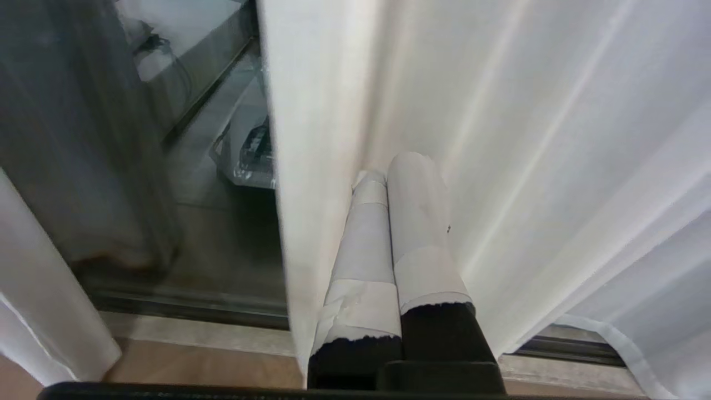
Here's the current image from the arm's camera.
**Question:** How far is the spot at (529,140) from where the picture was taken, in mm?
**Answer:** Around 578 millimetres.

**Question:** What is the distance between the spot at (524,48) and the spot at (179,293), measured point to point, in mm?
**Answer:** approx 1177 millimetres

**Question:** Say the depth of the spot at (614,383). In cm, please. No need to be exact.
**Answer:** The depth is 116 centimetres.

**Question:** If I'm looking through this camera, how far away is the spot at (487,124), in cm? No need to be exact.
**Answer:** 58 centimetres.

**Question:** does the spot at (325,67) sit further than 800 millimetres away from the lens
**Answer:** no

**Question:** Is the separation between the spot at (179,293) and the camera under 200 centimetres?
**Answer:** yes

